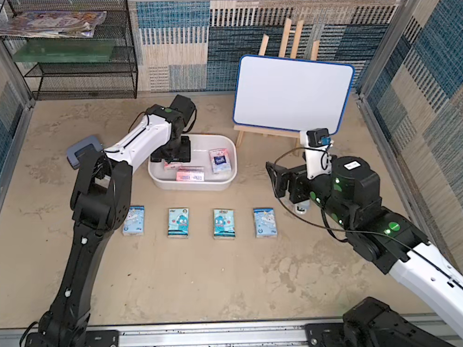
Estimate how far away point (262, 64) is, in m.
0.933
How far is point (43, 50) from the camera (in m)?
0.996
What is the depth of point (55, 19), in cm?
92.4
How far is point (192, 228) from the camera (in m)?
0.908
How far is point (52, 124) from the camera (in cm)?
115.2
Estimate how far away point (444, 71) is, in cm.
88.8
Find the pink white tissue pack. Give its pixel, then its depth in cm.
(182, 175), 92.7 cm
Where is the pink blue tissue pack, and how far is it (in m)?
(220, 162), 1.015 m
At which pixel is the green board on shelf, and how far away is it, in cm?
(32, 49), 101.7 cm
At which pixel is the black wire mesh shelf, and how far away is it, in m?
(74, 47), 1.085 m
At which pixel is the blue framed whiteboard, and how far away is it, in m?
(269, 91), 0.954 m
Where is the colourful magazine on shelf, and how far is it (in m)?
(64, 23), 0.872 m
